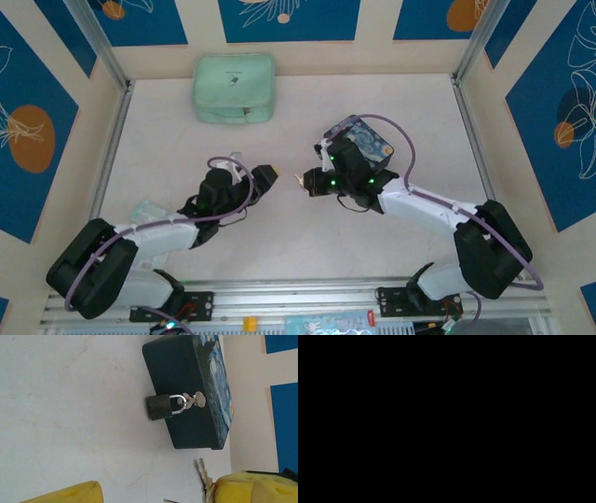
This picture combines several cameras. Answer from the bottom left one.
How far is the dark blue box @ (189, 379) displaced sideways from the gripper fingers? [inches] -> About 0.8in to the right.
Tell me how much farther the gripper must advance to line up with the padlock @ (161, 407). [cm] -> I'd say 19.7cm.
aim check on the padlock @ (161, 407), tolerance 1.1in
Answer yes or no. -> No.
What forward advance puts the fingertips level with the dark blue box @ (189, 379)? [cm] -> Still 21.2cm.
